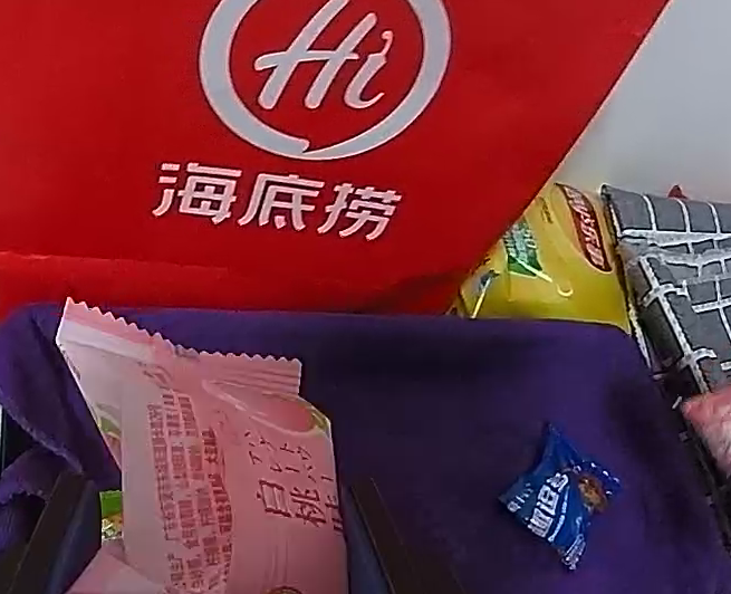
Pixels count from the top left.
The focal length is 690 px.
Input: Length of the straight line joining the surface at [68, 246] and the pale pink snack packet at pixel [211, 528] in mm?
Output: 177 mm
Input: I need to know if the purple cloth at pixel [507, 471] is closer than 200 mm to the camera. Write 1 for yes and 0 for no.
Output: 0
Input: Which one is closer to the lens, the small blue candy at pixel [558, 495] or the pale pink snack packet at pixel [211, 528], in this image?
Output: the pale pink snack packet
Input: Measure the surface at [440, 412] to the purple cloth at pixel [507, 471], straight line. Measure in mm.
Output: 44 mm
